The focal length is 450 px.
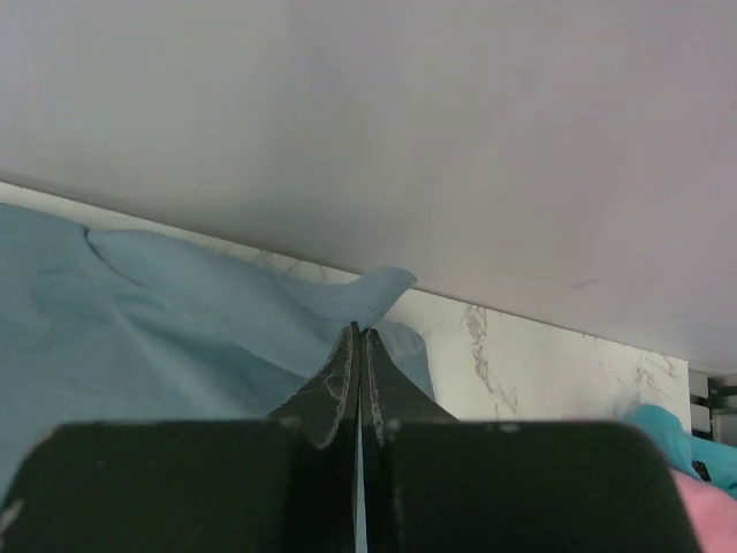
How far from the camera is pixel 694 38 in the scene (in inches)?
5.11

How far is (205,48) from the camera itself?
173 mm

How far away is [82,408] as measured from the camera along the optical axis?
0.28 metres

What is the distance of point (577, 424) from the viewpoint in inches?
1.34

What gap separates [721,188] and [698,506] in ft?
0.68

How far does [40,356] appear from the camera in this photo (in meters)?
0.28

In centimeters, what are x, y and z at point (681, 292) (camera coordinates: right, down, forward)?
(19.3, 0.9, 27.4)

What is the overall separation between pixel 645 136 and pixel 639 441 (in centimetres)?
17.2

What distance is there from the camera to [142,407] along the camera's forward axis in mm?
285

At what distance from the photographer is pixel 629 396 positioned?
363 millimetres

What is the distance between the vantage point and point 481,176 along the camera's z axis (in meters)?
0.21

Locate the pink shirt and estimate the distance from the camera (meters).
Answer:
(705, 507), 0.273 meters

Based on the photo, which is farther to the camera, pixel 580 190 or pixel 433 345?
pixel 433 345

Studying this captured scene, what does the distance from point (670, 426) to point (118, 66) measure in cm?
39.5

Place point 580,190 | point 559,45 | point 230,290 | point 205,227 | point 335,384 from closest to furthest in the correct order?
point 335,384 < point 559,45 < point 580,190 < point 230,290 < point 205,227

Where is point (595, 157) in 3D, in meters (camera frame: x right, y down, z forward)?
(0.094, -0.049, 0.183)

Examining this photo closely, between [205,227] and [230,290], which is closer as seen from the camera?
[230,290]

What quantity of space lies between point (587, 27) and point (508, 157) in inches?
2.58
